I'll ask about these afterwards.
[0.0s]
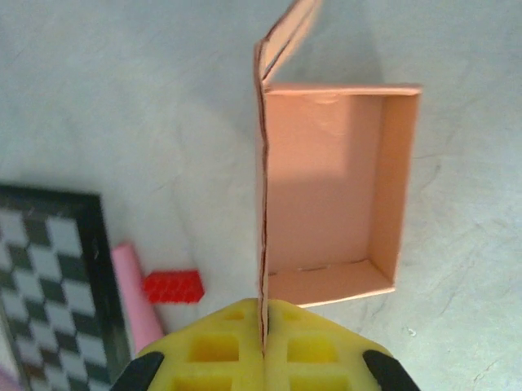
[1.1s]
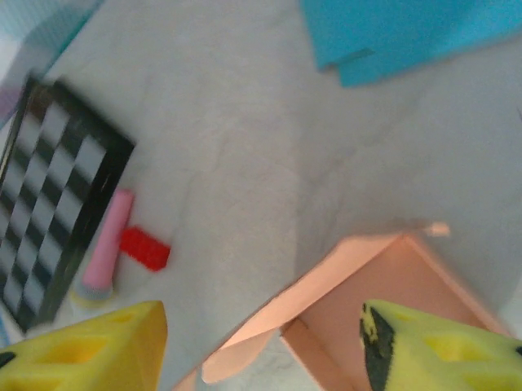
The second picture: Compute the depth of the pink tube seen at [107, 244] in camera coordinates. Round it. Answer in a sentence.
The camera sees the pink tube seen at [107, 244] at a depth of 41 cm.
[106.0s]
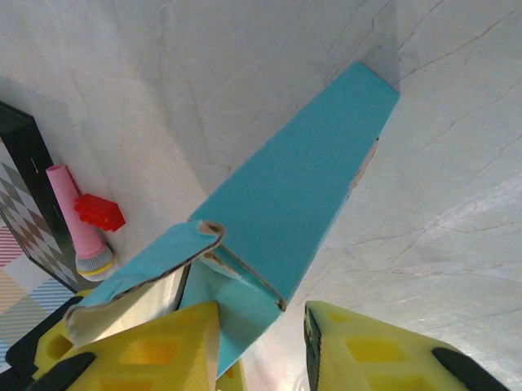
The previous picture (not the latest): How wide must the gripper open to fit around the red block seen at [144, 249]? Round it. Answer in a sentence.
The red block seen at [144, 249] measures 3 cm across.
